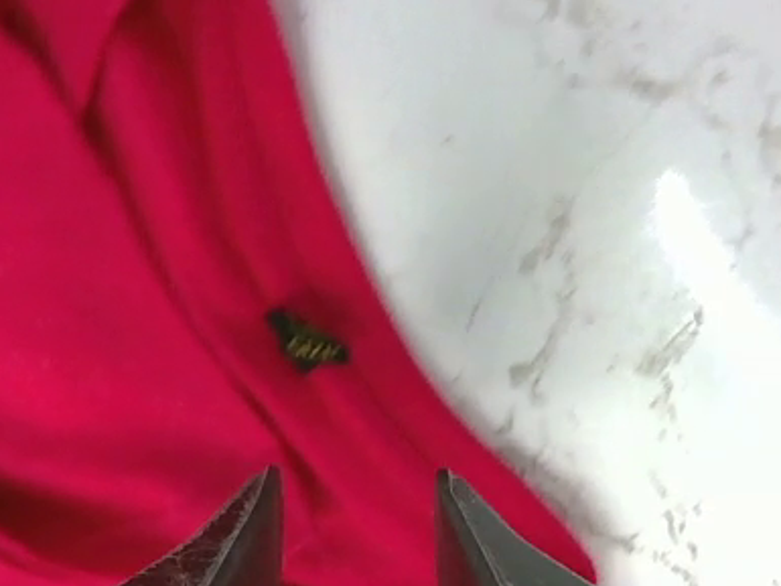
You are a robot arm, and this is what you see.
- Does the red cloth located at (25, 197) sit on the left-hand side of the gripper in this picture? Yes or no?
- yes
- After a 0.05 meters push forward along its pointing axis, is the end effector still shy of the red cloth located at (25, 197)? Yes or no?
- yes
